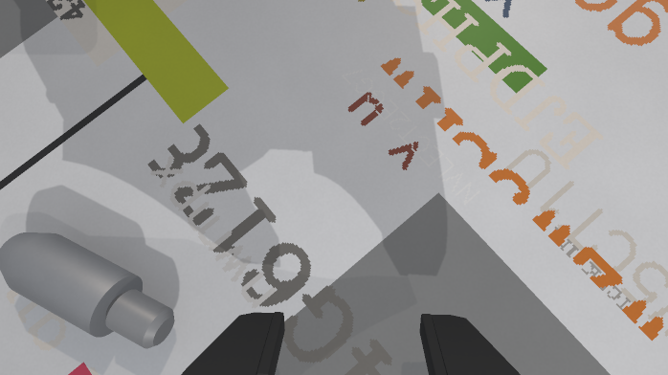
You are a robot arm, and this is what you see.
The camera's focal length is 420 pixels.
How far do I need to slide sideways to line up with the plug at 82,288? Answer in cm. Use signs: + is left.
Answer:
+6.4
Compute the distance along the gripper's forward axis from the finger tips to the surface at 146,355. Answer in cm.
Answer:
0.7
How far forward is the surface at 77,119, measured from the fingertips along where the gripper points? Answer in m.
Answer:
0.048
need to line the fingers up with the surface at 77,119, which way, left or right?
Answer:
left
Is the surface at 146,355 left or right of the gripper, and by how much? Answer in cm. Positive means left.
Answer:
+5.4
